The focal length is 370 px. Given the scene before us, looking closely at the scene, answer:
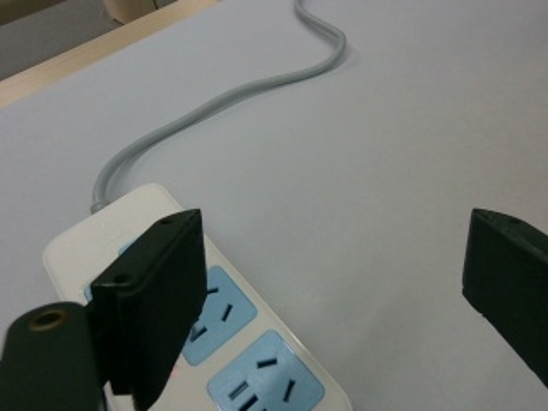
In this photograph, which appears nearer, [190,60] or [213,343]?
[213,343]

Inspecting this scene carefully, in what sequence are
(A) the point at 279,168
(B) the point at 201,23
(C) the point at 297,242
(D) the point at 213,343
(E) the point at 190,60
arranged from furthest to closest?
1. (B) the point at 201,23
2. (E) the point at 190,60
3. (A) the point at 279,168
4. (C) the point at 297,242
5. (D) the point at 213,343

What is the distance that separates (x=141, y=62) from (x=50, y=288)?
242 millimetres

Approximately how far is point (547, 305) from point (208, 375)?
0.406 feet

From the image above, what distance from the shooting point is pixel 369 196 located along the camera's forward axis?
0.232m

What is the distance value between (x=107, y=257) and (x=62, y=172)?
0.128m

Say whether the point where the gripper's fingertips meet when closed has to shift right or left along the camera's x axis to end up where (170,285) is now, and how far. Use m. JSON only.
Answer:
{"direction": "left", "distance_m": 0.042}

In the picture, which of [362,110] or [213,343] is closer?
[213,343]

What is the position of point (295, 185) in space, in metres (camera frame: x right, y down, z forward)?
(0.015, -0.013, 0.246)

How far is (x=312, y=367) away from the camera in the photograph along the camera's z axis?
0.148 metres

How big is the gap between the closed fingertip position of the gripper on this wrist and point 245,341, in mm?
72

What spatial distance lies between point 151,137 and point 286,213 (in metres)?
0.130

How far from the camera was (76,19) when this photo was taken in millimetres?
1297

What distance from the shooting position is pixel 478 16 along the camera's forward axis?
358 millimetres

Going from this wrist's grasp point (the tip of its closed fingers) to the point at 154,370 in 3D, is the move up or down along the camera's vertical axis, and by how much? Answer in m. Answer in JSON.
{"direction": "down", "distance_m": 0.025}

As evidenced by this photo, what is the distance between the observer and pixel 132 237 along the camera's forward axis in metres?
0.199

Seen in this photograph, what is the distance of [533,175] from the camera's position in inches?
8.83

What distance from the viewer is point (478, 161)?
23.7 centimetres

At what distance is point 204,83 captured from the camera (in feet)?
1.114

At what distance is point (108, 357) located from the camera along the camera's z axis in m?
0.072

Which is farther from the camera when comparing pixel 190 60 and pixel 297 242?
pixel 190 60

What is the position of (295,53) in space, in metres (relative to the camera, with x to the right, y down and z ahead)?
(0.021, -0.144, 0.352)

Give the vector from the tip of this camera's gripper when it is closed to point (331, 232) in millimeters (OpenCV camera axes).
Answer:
(15, 8, 107)

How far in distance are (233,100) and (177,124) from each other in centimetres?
5.1

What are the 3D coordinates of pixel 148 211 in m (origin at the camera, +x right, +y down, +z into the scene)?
(-0.068, 0.003, 0.208)

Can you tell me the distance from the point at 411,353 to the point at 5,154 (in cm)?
32.6

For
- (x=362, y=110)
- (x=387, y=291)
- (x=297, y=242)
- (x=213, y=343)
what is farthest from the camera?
(x=362, y=110)
